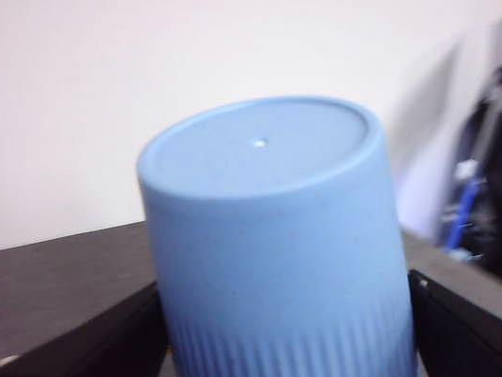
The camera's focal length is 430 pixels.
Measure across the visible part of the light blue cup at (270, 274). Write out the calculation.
True size ~ 5.9 cm
Opposite edges: (159, 294), (403, 252)
Apparent size = sqrt((403 - 159)**2 + (294 - 252)**2) = 248 px
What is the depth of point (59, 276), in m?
0.62
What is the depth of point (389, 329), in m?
0.10
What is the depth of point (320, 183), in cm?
8.2
